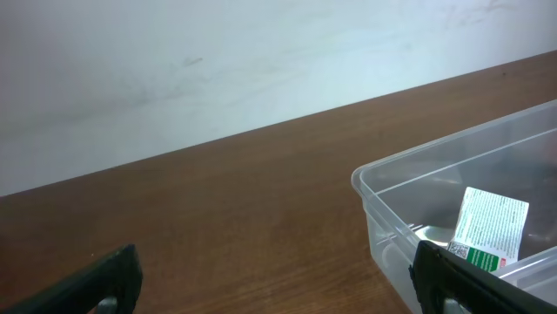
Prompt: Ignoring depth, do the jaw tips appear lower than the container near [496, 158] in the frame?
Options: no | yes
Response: yes

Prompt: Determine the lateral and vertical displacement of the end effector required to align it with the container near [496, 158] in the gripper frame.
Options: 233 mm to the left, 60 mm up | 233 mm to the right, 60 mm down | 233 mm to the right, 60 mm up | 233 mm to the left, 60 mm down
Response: 233 mm to the right, 60 mm down

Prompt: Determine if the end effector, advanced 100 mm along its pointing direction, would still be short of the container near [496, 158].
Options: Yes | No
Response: Yes

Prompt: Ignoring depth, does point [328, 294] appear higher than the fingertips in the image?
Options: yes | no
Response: no

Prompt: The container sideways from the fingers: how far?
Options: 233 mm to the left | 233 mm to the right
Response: 233 mm to the right

